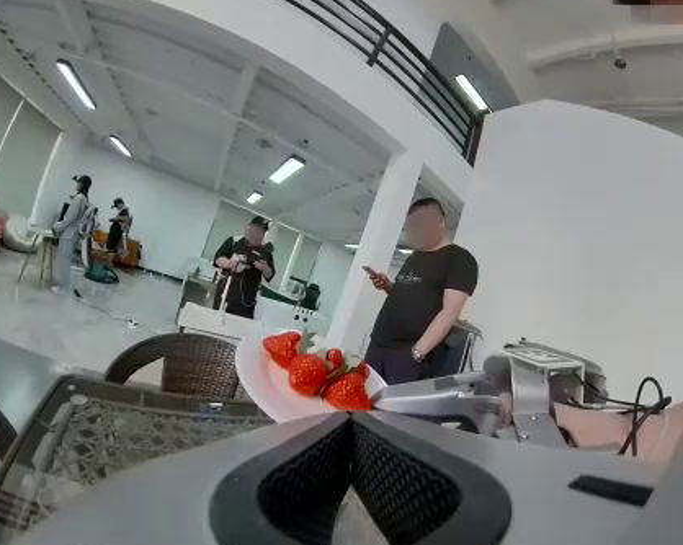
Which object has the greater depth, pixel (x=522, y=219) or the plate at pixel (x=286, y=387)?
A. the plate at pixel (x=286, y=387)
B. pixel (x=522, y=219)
B. pixel (x=522, y=219)

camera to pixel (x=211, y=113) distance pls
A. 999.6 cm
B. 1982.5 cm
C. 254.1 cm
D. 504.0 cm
C. 254.1 cm

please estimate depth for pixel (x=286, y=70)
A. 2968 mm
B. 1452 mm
B. 1452 mm

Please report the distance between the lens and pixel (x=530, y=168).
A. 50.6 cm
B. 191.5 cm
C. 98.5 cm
B. 191.5 cm

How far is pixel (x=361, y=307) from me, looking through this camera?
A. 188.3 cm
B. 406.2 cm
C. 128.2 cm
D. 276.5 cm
A. 188.3 cm

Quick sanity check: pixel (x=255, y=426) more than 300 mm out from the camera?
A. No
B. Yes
B. Yes

